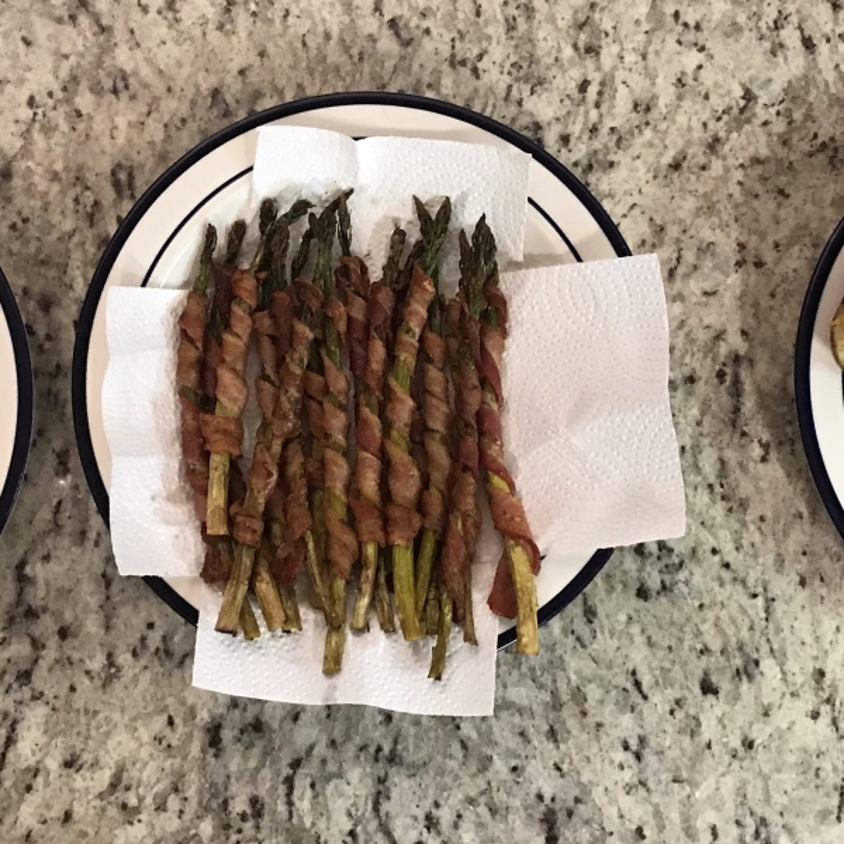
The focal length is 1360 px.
Before I go further, how long is the asparagus spear near (338,449)? (in centimetres) Just the number. Answer: 22.4
Before I go further, how long is the pile of asparagus spears? (in centimetres) Just the number. Answer: 23.4
Before I go further, how long is the bacon spiral wrap near (495,463)? (in centimetres) Just the number. Answer: 15.6
Kindly provide the distance between the white ceramic plate near (229,186) and the asparagus spear near (338,449). (in centimetres) Just the number. Answer: 13.7
